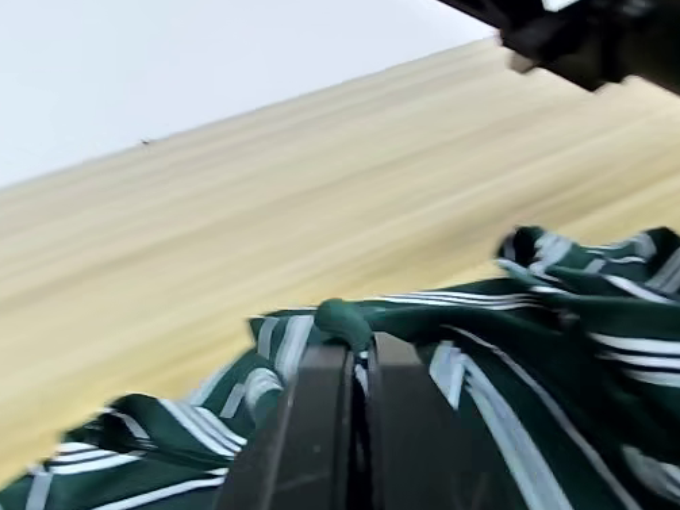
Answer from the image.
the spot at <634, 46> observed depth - 15 cm
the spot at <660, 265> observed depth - 18 cm
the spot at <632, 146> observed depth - 33 cm
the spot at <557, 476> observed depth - 10 cm
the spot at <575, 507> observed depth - 10 cm
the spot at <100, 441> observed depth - 16 cm
